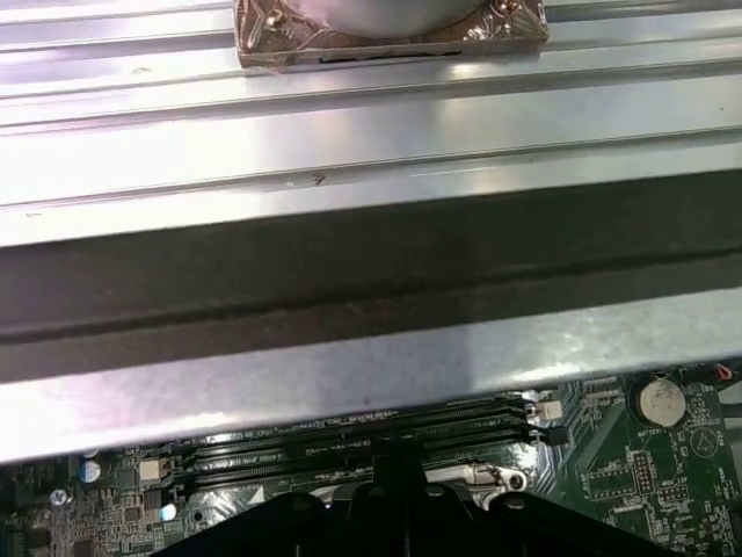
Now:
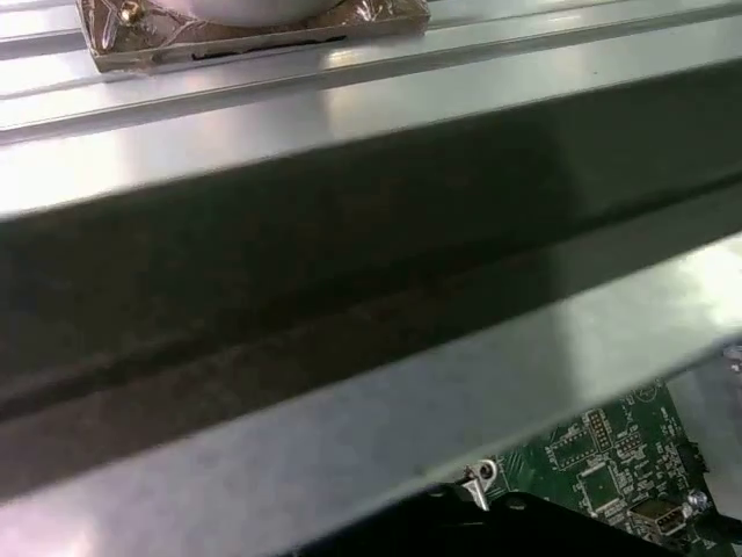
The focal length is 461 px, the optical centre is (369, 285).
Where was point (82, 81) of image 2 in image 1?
[227, 74]
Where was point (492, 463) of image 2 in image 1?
[523, 476]
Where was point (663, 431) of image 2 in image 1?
[716, 491]
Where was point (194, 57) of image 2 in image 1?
[321, 60]
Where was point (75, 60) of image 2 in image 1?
[225, 56]
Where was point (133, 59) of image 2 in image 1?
[270, 59]
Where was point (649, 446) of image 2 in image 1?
[696, 502]
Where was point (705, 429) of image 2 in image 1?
out of view
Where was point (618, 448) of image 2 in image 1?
[660, 495]
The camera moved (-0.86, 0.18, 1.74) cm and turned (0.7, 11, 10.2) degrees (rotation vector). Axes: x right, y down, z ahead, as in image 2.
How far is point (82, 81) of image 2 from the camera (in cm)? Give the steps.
Match in image 1: (227, 74)
Lens distortion: small
Without the rotation = (227, 74) rotated by (-0.7, -11, -10.2) degrees = (85, 101)
Parallax in y = 101 - 81 = 20 px
Pixels from centre = 101 - 285 = -184 px
Depth = (focal length * move down - pixels from centre * move ahead) / parallax = (461 * 0.18 - (-184) * 1.74) / 20 = (82.98 - (-320.16)) / 20 = 403.14 / 20 = 20.2 cm
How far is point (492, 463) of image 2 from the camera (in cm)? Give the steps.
Match in image 1: (523, 476)
Lens distortion: small
Without the rotation = (523, 476) rotated by (-0.7, -11, -10.2) degrees = (460, 452)
Parallax in x = 460 - 492 = -32 px
Pixels from centre = 460 - 369 = 91 px
Depth = (focal length * move right - pixels from centre * move ahead) / parallax = (461 * (-0.86) - 91 * 1.74) / (-32) = (-396.46 - 158.34) / (-32) = -554.8 / (-32) = 17.3 cm
